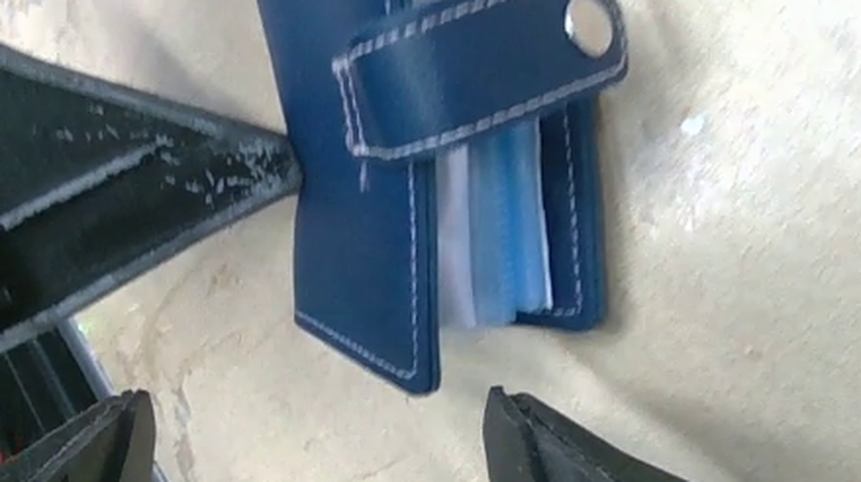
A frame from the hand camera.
<question>which way from the gripper is the card holder near 405,77 in the image, left or right?</question>
<answer>right</answer>
<question>Relative to the gripper, is the pale snap button on the right or the left in this photo?</question>
<answer>right</answer>
